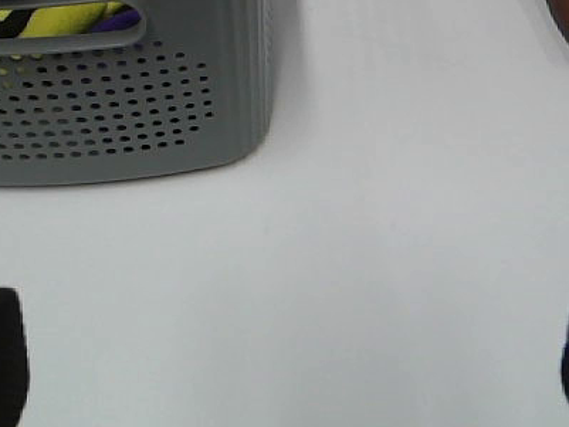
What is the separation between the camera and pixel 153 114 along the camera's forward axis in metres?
0.385

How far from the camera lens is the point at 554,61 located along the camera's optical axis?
0.486 m

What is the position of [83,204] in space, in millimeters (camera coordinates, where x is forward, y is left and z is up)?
(430, 122, 6)

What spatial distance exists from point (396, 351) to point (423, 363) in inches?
0.58

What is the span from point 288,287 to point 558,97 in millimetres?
229

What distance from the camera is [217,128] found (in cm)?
40.3

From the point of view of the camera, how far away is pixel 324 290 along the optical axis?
0.391 metres

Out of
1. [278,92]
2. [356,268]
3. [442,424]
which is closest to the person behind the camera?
[442,424]

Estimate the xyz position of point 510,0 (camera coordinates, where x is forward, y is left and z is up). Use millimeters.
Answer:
(522, -172, 162)

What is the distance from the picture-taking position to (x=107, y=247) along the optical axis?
41.3 centimetres

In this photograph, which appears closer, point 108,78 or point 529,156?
point 108,78

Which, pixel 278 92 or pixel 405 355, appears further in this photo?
pixel 278 92

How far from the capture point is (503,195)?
0.421 meters

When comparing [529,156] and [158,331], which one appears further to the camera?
[529,156]

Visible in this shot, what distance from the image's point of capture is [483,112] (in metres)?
0.459

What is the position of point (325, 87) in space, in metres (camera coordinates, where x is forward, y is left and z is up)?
(0.479, -0.029, 0.087)

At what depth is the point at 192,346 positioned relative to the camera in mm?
376

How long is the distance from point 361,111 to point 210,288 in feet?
0.525

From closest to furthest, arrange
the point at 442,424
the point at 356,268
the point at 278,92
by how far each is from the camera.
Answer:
the point at 442,424, the point at 356,268, the point at 278,92

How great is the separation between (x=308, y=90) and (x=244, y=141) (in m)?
0.079

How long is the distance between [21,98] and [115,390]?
6.19 inches

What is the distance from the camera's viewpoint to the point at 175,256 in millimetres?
406

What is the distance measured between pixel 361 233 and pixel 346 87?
0.119 m
